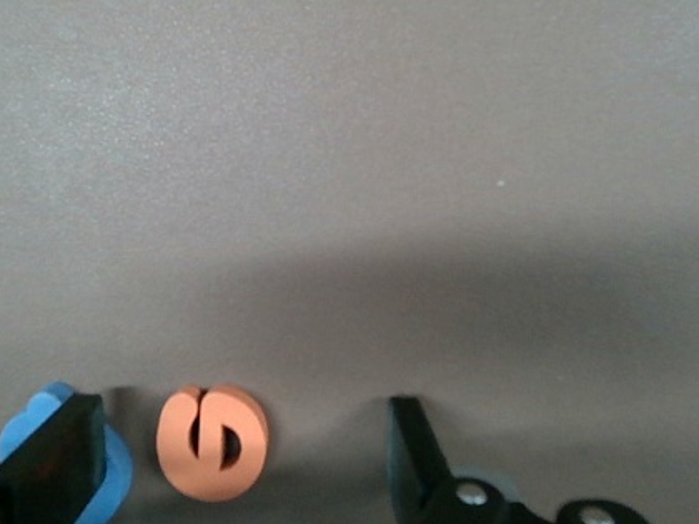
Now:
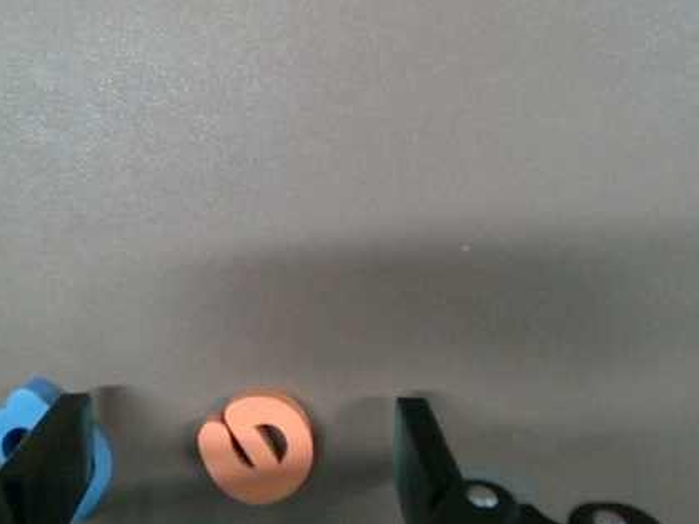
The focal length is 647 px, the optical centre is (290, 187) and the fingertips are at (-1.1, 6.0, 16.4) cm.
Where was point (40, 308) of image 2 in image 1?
[53, 314]
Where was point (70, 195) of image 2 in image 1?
[79, 198]
